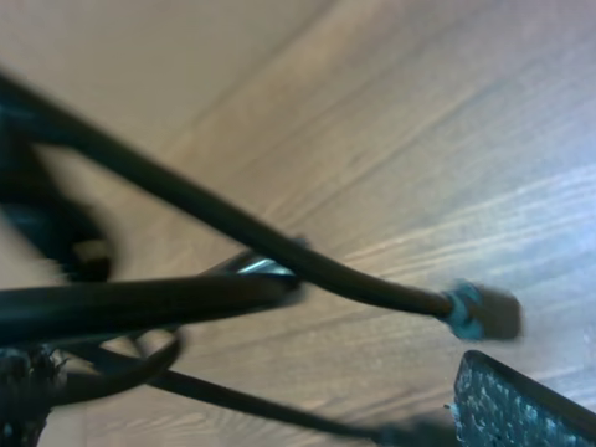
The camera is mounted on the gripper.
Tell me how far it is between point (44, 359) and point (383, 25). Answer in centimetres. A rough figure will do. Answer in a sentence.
The direct distance between point (44, 359) and point (383, 25) works out to 57 centimetres.

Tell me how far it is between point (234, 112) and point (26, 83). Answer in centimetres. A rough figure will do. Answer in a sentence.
The direct distance between point (234, 112) and point (26, 83) works out to 36 centimetres.

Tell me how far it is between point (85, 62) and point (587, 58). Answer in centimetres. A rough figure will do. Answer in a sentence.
The direct distance between point (85, 62) and point (587, 58) works out to 67 centimetres.

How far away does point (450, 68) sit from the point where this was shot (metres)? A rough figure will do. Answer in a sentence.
Along the camera's viewing axis, point (450, 68) is 0.48 metres out.

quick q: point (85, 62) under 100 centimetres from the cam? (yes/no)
yes

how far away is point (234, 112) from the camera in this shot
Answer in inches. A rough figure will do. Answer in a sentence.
From where the picture was taken, point (234, 112) is about 29 inches away.

